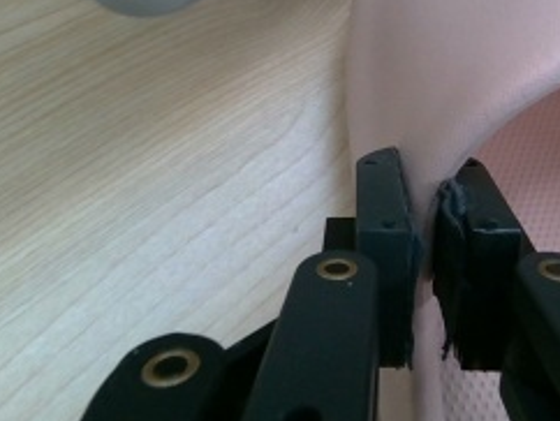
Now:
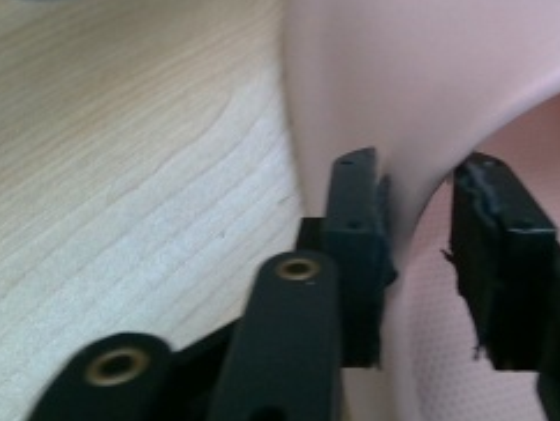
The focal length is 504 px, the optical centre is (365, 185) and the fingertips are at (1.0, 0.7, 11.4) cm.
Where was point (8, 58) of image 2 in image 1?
[113, 68]
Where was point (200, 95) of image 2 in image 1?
[277, 104]
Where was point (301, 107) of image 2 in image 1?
[356, 112]
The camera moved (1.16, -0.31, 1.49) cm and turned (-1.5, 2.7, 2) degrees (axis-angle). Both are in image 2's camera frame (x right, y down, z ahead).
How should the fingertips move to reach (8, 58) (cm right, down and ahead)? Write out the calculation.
In image 1: (113, 68)
Lens distortion: small
Corrected for the turn = (113, 68) rotated by (1.5, -2.7, -2) degrees = (77, 60)
Shift in x = 77 − 8 = 69 px
Pixels from centre = 77 − 365 = -288 px
Depth = (focal length × move right − pixels from centre × move ahead) / shift = (504 × 1.16 − (-288) × 1.49) / 69 = (584.64 − (-429.12)) / 69 = 1013.76 / 69 = 14.7 cm
Right of the camera ≈ -10.6 cm
Down from the camera ≈ -3.7 cm
From the fingertips = (right, down, depth) − fingertips = (-10.6, -3.7, 14.7) − (1.0, 0.7, 11.4) = (-11.6, -4.4, 3.3) cm
Between the fingers? no
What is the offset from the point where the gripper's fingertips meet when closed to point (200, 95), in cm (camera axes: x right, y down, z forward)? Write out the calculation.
In image 1: (277, 104)
Lens distortion: small
Corrected for the turn = (277, 104) rotated by (1.5, -2.7, -2) degrees = (249, 93)
Shift in x = 249 − 200 = 49 px
Pixels from centre = 249 − 365 = -116 px
Depth = (focal length × move right − pixels from centre × move ahead) / shift = (504 × 1.16 − (-116) × 1.49) / 49 = (584.64 − (-172.84)) / 49 = 757.48 / 49 = 15.5 cm
Right of the camera = (x − centre x) × depth / focal length = (200 − 365) × 15.5 / 504 = -5.1 cm
Down from the camera = (y − centre y) × depth / focal length = (95 − 185) × 15.5 / 504 = -2.8 cm
From the fingertips = (right, down, depth) − fingertips = (-5.1, -2.8, 15.5) − (1.0, 0.7, 11.4) = (-6.1, -3.5, 4.1) cm
Between the fingers? no
